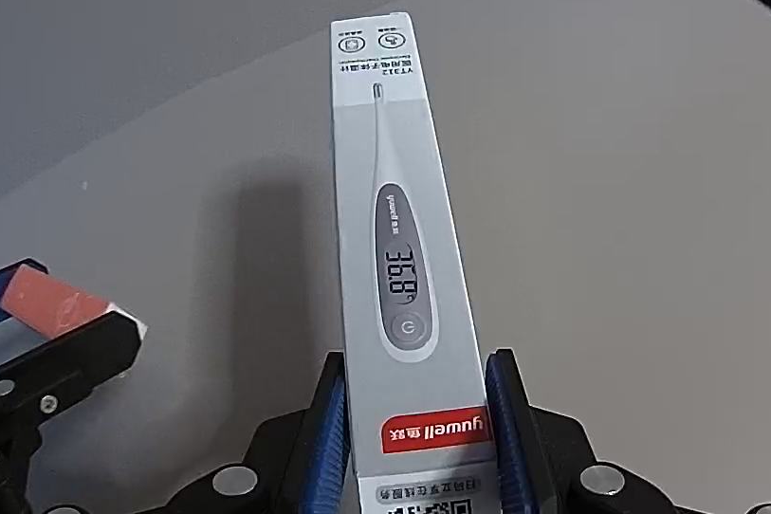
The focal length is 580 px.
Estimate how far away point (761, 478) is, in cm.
14.7
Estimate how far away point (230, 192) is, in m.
0.28
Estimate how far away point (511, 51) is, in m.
0.30
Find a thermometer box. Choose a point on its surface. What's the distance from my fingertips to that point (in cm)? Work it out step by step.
Where the fingertips would meet: at (426, 388), depth ≈ 12.9 cm
Thermometer box: at (422, 438), depth ≈ 10.2 cm
Forward = object depth − fingertip depth = 10.2 − 12.9 = -2.7 cm
Right of the fingertips ≈ -0.1 cm
Down from the fingertips ≈ 0.2 cm
Total distance = √(forward² + right² + down²) = √((-2.7)² + (-0.1)² + 0.2²) = 2.7 cm
